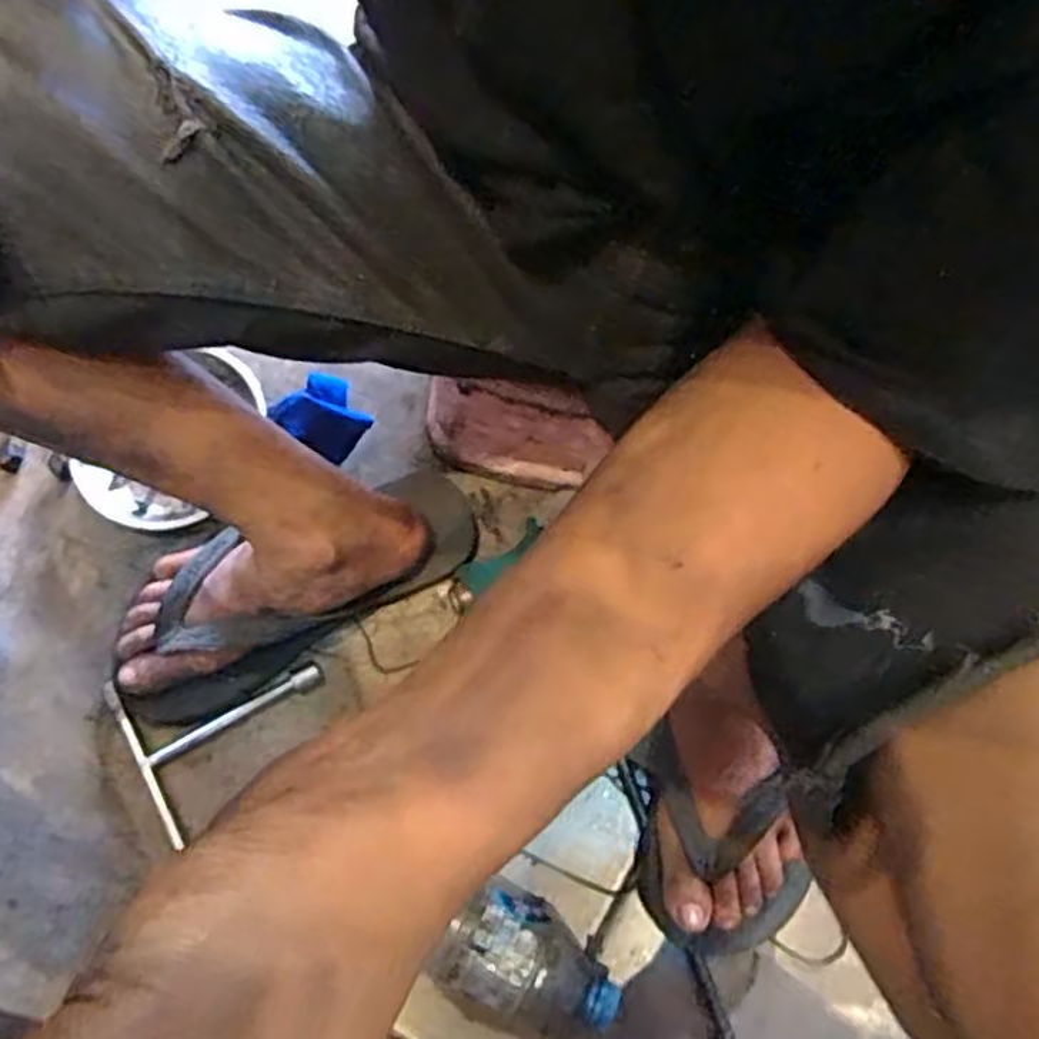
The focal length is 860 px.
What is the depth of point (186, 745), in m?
0.616
